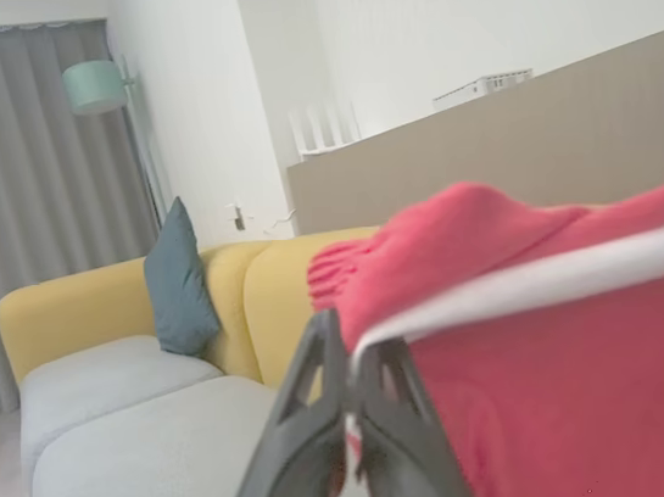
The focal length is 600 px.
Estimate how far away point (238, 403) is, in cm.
137.0
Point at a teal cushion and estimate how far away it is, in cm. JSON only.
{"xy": [178, 280], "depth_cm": 189.4}
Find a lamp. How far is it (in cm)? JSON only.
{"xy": [98, 87], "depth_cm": 301.1}
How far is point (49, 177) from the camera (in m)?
3.453
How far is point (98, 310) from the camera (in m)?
2.668
